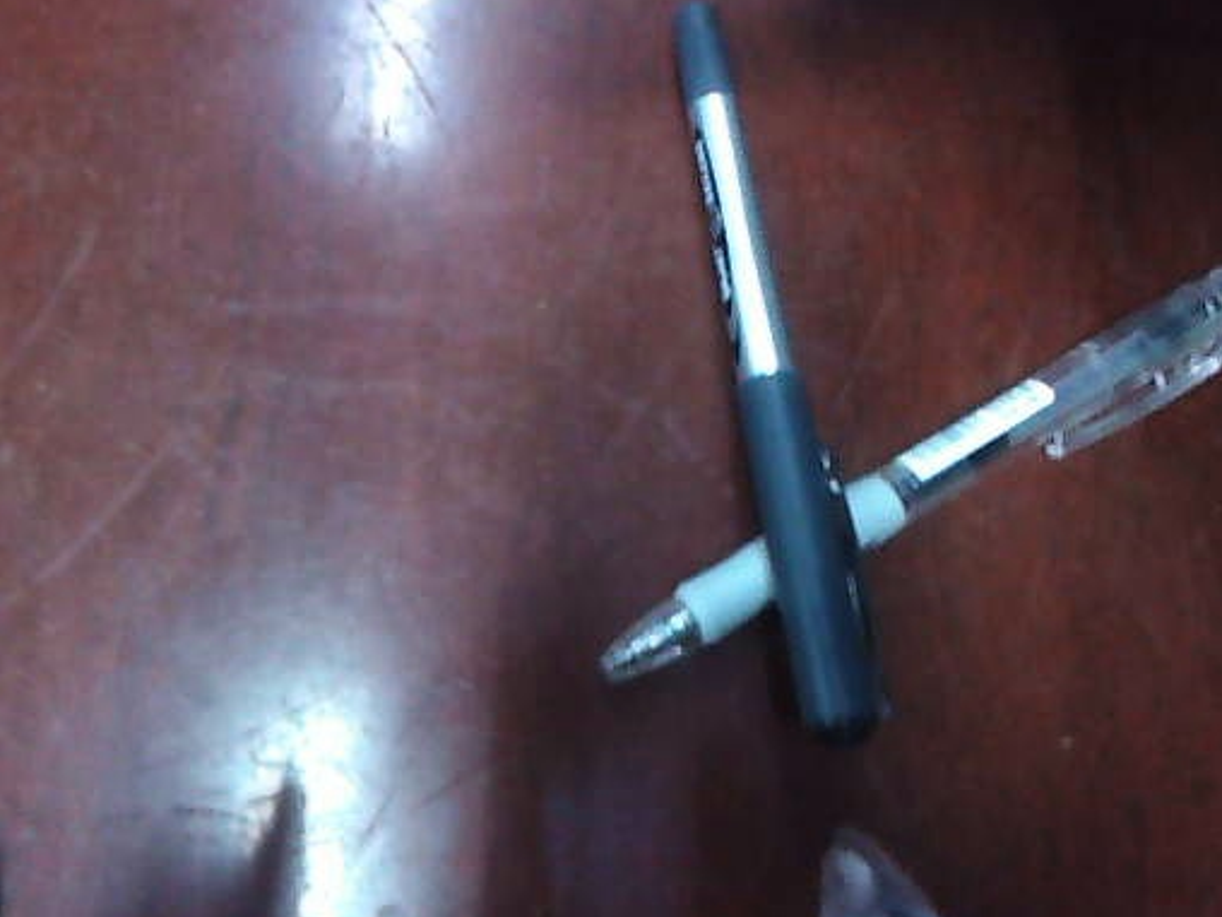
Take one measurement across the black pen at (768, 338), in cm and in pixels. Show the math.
True span: about 13.6 cm
Endpoints: (701, 4), (850, 740)
Apparent span = sqrt((850 - 701)^2 + (740 - 4)^2) = 751 px
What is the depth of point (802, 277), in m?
0.202
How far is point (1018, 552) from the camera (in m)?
0.188
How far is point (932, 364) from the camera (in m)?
0.197
